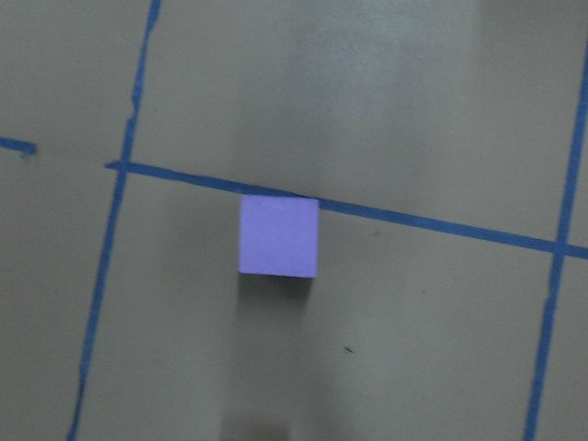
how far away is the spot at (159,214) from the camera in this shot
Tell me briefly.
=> Estimated at 39.5 cm.
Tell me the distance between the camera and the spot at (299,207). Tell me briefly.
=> Maybe 32.8 cm.
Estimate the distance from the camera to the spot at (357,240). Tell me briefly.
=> 38.3 cm or so.
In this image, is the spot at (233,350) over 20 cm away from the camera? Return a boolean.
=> true
